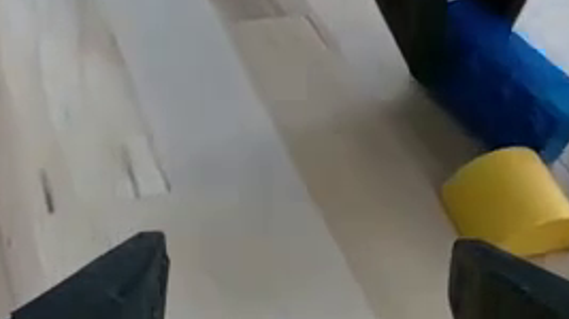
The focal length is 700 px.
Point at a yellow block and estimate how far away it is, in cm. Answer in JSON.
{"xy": [510, 209], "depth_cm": 21.6}
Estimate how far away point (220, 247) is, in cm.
21.0
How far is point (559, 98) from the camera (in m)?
0.237
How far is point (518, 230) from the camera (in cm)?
21.2
